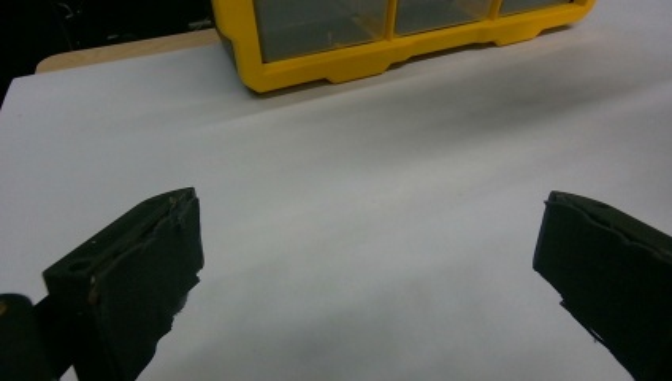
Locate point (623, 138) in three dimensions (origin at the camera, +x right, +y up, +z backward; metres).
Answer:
(0.215, 0.039, -0.256)

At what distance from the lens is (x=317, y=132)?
256 millimetres

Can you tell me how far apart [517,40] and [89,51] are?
46.8 cm

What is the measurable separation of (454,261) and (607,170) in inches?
5.58

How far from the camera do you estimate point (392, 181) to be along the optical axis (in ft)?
0.728

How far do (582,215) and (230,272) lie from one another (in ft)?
0.505

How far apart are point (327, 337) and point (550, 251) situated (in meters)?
0.108

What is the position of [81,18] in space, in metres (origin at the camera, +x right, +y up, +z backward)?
(-0.967, 0.656, -1.297)

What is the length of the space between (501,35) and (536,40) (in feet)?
0.176

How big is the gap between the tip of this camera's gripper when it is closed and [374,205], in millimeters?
96

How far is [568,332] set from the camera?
6.17 inches

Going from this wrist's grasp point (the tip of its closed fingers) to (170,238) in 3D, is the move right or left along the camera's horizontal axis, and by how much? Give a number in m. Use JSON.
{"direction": "left", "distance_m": 0.046}

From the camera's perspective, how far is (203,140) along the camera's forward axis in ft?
0.816

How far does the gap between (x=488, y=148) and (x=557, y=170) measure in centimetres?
4.6

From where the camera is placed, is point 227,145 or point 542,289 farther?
point 227,145

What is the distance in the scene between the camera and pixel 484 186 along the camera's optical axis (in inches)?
8.65

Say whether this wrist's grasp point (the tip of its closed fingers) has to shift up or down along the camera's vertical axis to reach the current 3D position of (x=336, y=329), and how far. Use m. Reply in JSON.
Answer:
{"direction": "down", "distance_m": 0.056}

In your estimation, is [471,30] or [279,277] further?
[471,30]

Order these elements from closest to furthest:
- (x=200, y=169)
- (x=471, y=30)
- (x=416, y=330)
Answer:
(x=416, y=330), (x=200, y=169), (x=471, y=30)

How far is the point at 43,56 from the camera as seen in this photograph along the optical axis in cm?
102.4

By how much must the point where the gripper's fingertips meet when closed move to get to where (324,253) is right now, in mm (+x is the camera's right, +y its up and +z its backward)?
(-16, -26, -71)

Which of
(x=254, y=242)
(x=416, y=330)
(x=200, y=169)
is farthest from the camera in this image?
(x=200, y=169)

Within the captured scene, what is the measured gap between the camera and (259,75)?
10.53 inches

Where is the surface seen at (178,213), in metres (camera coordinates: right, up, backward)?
(-0.036, -0.005, -0.078)

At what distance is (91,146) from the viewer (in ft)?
0.797

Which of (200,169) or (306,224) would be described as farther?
(200,169)

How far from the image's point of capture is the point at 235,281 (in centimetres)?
17.3
